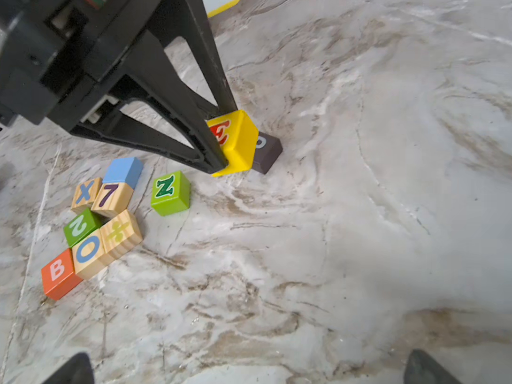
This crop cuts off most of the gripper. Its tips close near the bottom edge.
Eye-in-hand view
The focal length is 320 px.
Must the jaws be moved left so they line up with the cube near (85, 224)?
Yes
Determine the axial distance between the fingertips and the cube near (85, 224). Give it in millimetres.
About 185 millimetres
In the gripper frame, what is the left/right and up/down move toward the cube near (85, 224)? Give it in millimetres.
Left by 155 millimetres, then down by 71 millimetres
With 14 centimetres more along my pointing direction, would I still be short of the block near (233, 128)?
No
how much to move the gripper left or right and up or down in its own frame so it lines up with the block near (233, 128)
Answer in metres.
Left by 0.011 metres, then up by 0.036 metres
